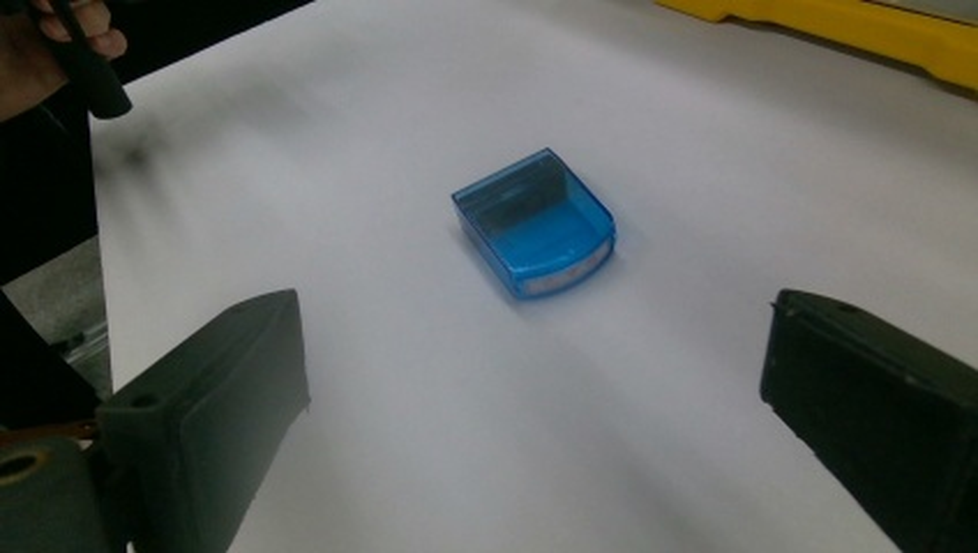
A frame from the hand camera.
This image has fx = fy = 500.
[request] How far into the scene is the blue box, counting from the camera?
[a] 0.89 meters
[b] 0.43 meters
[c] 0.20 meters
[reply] [c]
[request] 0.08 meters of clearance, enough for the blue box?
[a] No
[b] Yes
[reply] [b]
